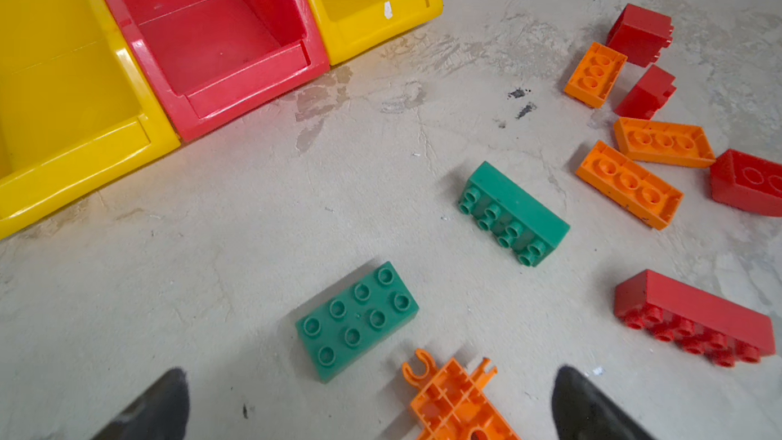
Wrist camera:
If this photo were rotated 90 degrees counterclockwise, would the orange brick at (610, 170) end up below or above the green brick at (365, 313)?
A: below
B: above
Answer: B: above
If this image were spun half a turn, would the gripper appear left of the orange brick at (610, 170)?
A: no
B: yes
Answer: A: no
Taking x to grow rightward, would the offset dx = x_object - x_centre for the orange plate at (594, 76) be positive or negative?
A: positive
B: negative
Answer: A: positive
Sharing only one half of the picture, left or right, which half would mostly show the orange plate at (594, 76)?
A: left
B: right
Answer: B: right
